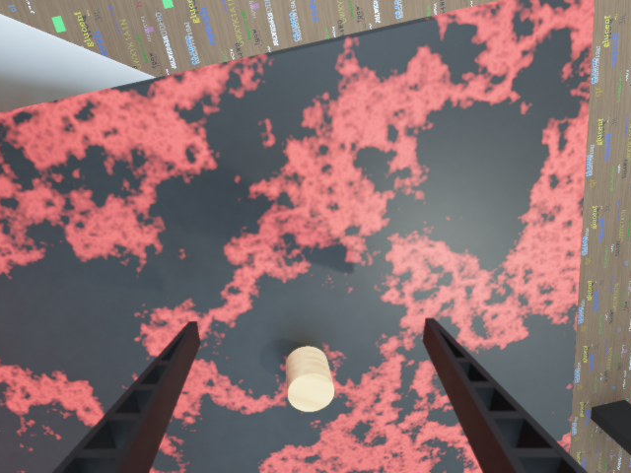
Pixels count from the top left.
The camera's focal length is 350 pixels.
1. Estimate the distance that separates the cylinder at column 309, row 379 and pixel column 153, row 349. (in inches) A rough figure will do.
About 3 inches.
2. What is the depth value of pixel column 153, row 349 (inches)? A rough figure will do.
About 7 inches.
3. I want to know how far the cylinder at column 309, row 379 is from the camera. (in inches) A rough figure will do.
About 7 inches.
4. i need the depth for pixel column 295, row 87
(in inches) A rough figure will do.
About 6 inches.
5. Give me the range from the camera to pixel column 8, row 423. (in inches) A rough figure will do.
About 7 inches.
